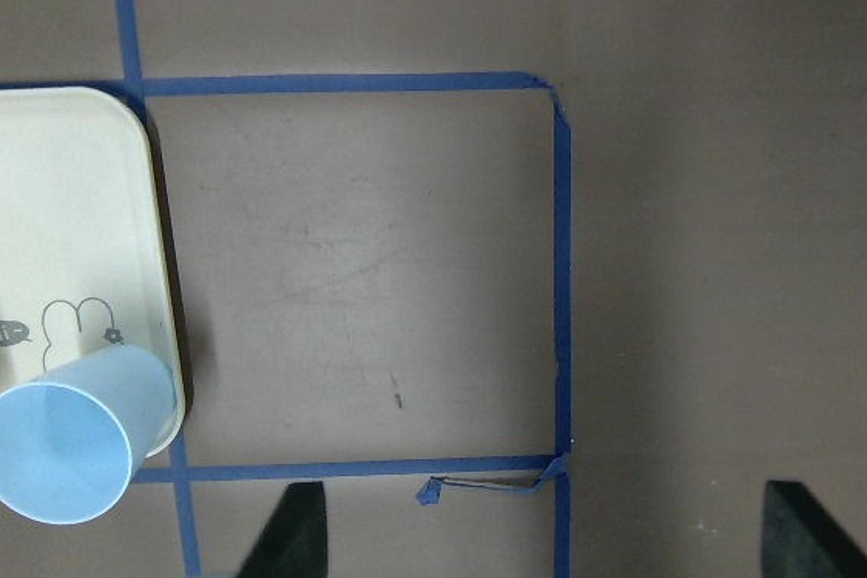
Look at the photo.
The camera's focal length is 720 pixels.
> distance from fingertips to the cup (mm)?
363mm
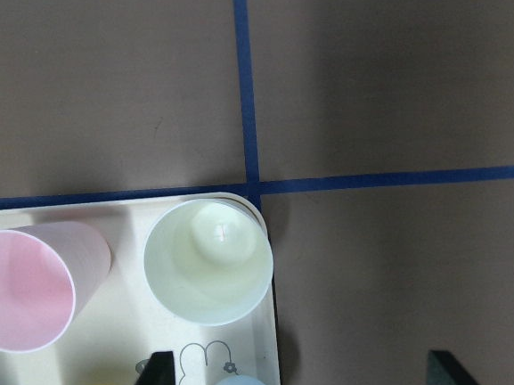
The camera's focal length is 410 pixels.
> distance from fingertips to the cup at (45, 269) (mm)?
234mm
